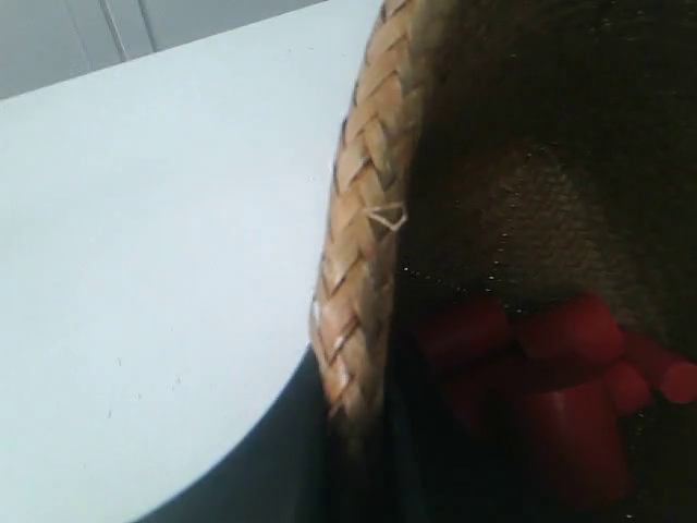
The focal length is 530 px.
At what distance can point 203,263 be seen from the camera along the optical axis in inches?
19.69

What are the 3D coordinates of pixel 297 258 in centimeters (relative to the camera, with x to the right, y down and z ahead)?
(-4.6, 2.0, 50.5)

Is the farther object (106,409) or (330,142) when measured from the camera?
(330,142)

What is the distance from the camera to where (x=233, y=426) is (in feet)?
1.380

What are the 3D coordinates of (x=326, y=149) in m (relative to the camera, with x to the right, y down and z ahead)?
(-0.022, -0.095, 0.584)

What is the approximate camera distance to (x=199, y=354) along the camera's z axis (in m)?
0.452

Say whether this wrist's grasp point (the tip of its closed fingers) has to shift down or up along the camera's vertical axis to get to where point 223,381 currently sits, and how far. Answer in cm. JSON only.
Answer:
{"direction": "down", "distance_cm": 8.6}

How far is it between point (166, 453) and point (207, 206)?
0.232 m

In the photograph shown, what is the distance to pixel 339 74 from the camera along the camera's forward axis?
0.659 metres

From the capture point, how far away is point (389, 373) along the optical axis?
0.099m

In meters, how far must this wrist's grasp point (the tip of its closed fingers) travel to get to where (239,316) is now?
0.368

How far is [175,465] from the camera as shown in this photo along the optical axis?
1.326 ft

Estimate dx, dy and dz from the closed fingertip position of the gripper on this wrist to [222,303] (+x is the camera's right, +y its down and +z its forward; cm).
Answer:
(-11.2, 2.7, 35.9)

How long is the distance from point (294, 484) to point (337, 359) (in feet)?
0.087

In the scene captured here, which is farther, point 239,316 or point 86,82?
point 86,82

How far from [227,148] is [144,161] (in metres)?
0.086

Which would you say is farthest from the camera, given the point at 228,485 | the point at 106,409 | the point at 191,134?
the point at 191,134

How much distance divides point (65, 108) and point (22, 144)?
0.209 feet

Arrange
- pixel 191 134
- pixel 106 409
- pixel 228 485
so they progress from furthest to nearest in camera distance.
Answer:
pixel 191 134 > pixel 106 409 > pixel 228 485

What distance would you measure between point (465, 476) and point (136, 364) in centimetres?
42.6

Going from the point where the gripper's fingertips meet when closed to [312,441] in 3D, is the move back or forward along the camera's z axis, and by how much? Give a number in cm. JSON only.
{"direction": "back", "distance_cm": 4.1}

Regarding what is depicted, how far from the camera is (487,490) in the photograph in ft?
0.214

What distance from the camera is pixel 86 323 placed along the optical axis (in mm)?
462

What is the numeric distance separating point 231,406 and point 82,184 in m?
0.281

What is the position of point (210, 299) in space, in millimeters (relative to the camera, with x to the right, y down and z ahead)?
(-122, 55, 480)

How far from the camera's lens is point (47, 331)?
1.497 feet

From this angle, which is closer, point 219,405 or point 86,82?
point 219,405
